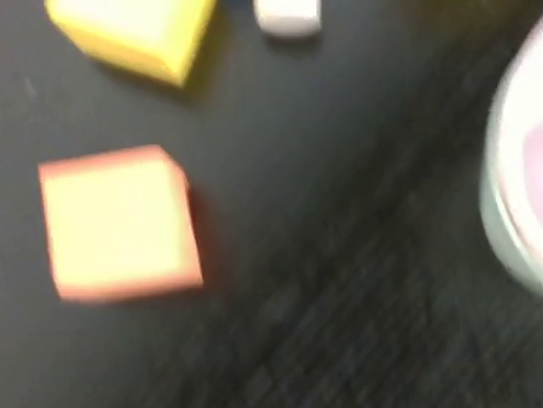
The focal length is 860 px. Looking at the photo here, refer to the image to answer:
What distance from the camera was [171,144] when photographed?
30.1 cm

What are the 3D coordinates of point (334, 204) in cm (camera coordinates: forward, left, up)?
(29.0, -2.1, 0.0)

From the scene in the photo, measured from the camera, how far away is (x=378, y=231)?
28.6 centimetres

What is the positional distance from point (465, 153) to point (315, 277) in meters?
0.066

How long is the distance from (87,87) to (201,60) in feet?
0.133

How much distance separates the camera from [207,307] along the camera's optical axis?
0.286 metres

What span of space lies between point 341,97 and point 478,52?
1.95 inches

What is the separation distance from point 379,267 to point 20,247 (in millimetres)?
121

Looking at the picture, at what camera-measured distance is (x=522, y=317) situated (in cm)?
27.5

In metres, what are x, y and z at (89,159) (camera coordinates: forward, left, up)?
(0.302, 0.062, 0.015)

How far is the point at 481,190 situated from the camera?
277 mm

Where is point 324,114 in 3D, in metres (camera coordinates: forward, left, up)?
(0.298, -0.018, 0.031)

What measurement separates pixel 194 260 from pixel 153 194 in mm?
30

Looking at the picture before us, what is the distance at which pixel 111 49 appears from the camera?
11.45 inches

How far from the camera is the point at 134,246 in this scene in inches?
10.01

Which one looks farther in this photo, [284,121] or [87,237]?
[284,121]

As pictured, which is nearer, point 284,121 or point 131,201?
point 131,201

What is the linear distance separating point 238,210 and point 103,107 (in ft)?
0.198

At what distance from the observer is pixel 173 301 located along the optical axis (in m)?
0.288

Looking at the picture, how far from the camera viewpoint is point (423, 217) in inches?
11.24
